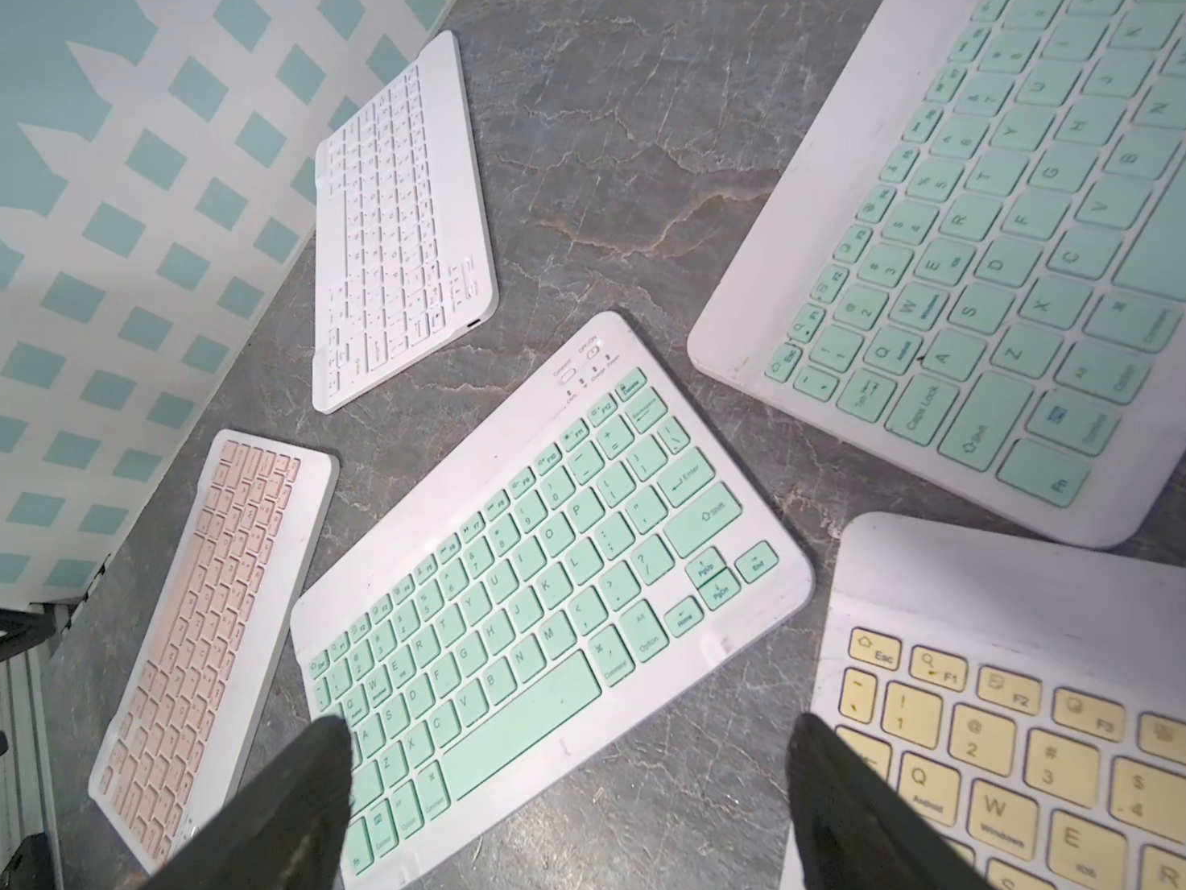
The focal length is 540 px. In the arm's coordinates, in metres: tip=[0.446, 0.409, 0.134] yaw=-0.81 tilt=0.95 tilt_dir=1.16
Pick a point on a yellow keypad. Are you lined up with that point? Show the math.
Yellow keypad: at (1087, 850)
Spot straight below the gripper: (728, 723)
Offset right in the image ≈ 0.090 m
Offset up in the image ≈ -0.025 m
Image right, in the arm's axes = (cos(yaw), sin(yaw)) = (cos(-0.81), sin(-0.81)) = (0.689, -0.724)
Image up, in the arm's axes = (-sin(yaw), cos(yaw)) = (0.724, 0.689)
Move = offset right * image right + offset up * image up = 0.090 * (0.689, -0.724) + (-0.025) * (0.724, 0.689) = (0.044, -0.082) m
New position = tip + move = (0.446, 0.409) + (0.044, -0.082) = (0.490, 0.327) m
Length of the move = sqrt(0.044^2 + (-0.082)^2) = 0.093 m
Lined up (within 0.02 m)? 0.093 >= 0.02, so no
